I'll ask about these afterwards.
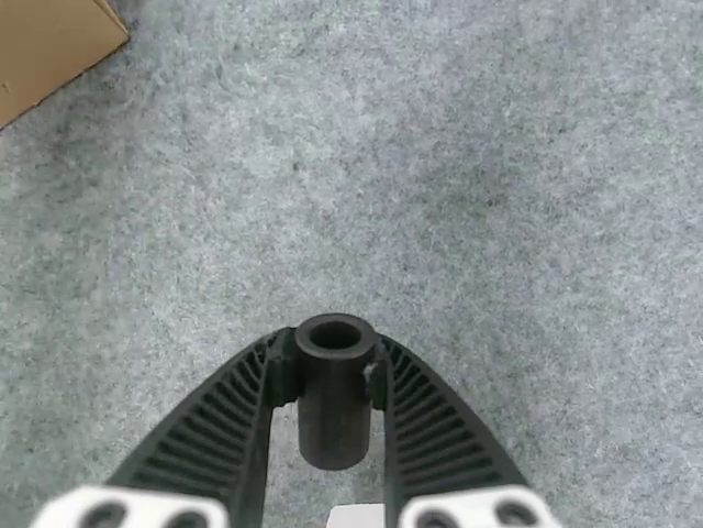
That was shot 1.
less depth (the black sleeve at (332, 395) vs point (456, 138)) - The black sleeve at (332, 395).
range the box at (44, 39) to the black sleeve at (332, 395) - 0.248 m.
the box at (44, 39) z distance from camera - 0.251 m.
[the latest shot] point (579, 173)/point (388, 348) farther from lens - Point (579, 173).
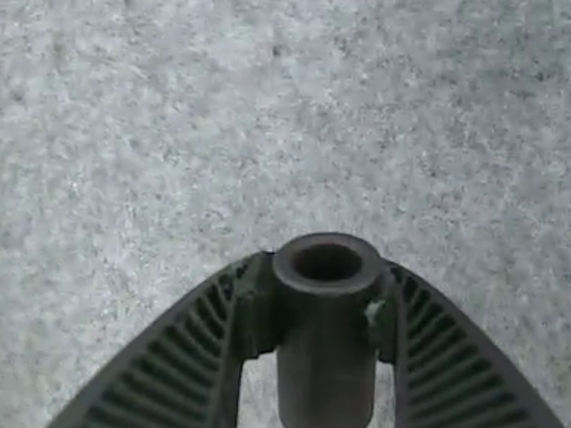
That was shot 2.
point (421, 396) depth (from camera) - 0.096 m.
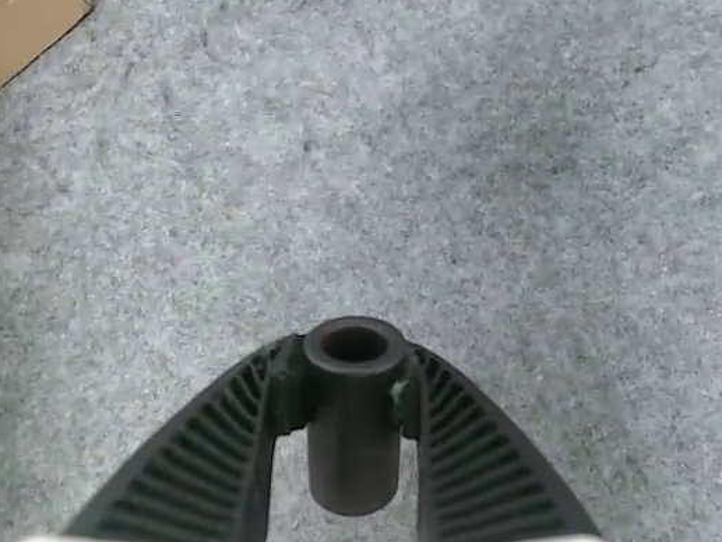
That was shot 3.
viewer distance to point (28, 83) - 0.303 m.
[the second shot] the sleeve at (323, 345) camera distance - 0.126 m.
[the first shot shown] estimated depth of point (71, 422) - 0.265 m.
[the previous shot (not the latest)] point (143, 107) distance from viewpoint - 0.289 m.
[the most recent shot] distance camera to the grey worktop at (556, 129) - 0.265 m.
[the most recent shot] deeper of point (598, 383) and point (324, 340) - Point (598, 383).
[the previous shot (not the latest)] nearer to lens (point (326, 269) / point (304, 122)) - Point (326, 269).
